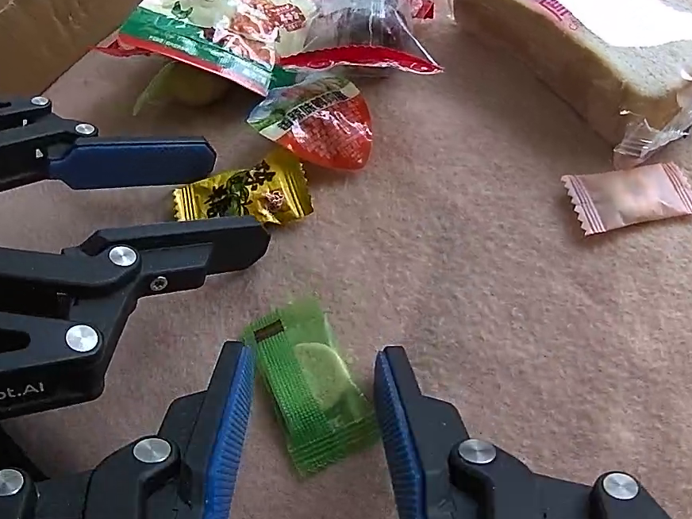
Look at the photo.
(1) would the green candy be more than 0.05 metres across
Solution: No
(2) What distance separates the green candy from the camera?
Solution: 0.123 metres
